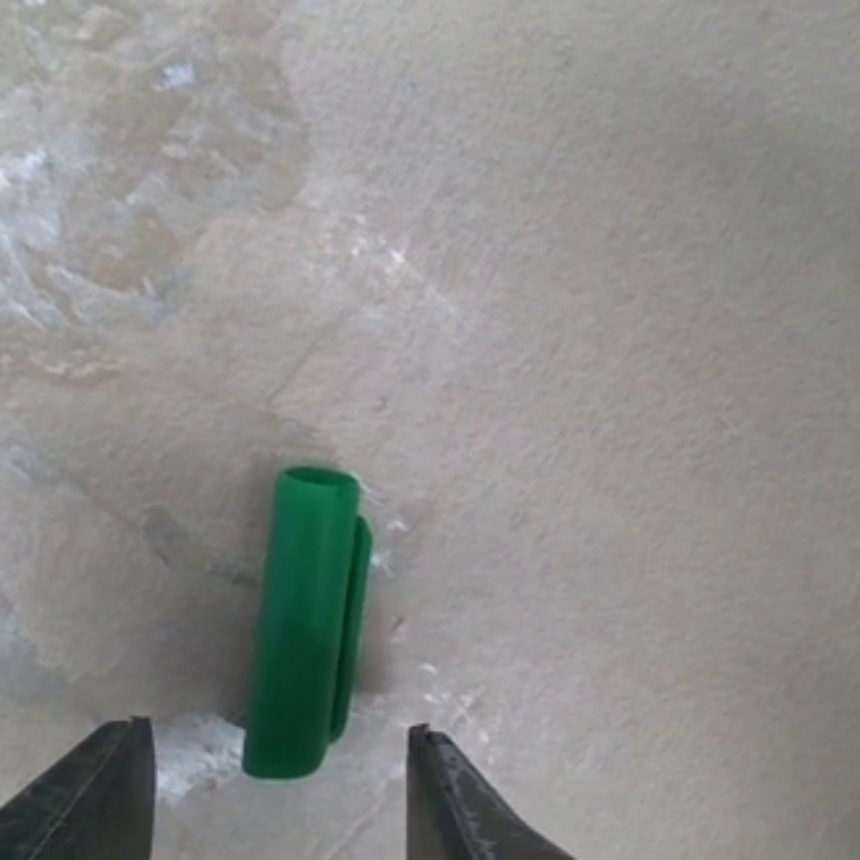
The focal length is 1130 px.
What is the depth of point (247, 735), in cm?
15.7
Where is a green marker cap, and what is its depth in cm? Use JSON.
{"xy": [302, 620], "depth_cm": 14.9}
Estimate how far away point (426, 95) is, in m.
0.14
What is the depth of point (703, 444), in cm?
15.8
